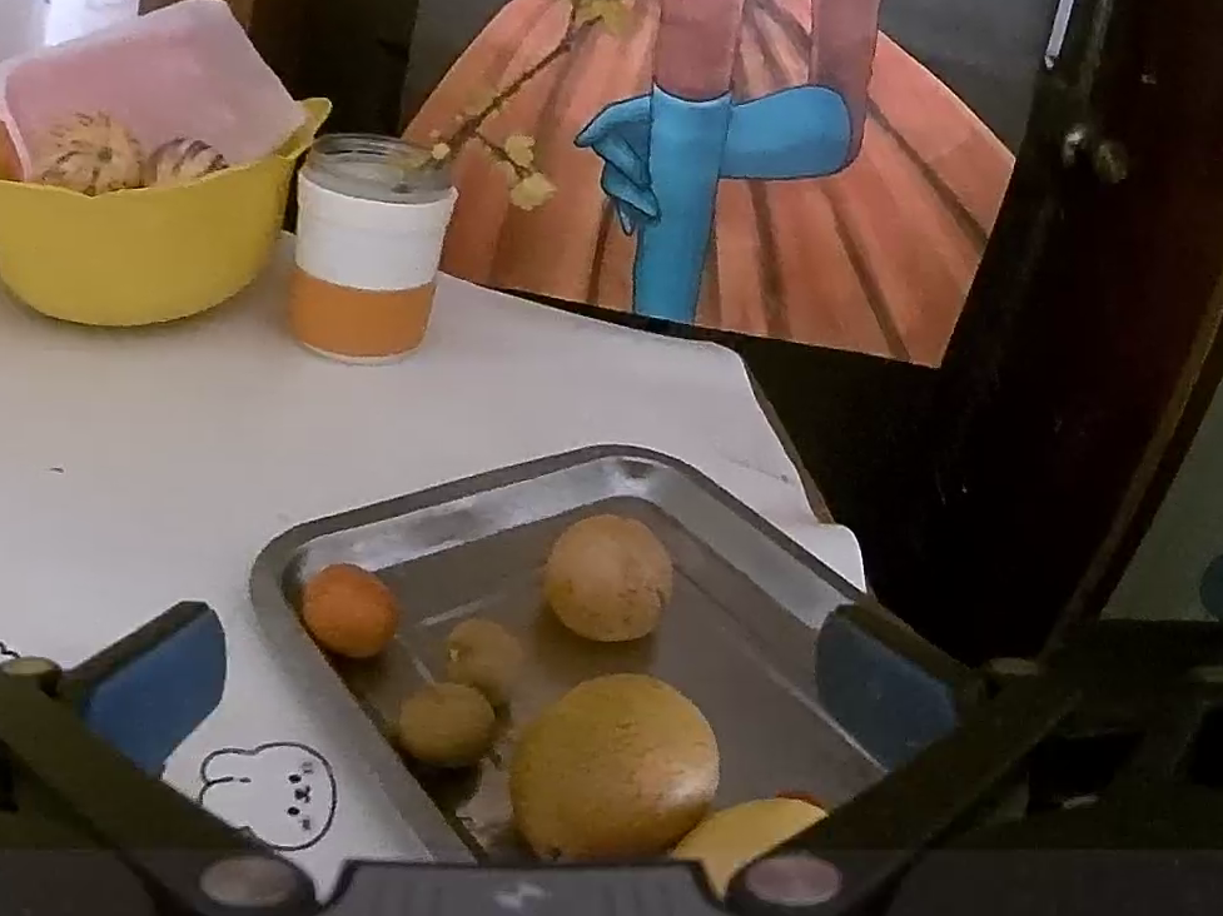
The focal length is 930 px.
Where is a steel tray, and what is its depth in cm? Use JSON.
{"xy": [577, 477], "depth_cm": 40.0}
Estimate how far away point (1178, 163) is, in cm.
72.0
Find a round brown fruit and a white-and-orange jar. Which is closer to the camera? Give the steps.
Round brown fruit: at (608, 577), depth ≈ 31.2 cm
White-and-orange jar: at (367, 270), depth ≈ 46.3 cm
Depths: 31.2 < 46.3
Answer: round brown fruit
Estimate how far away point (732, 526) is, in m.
0.382
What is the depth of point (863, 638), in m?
0.117
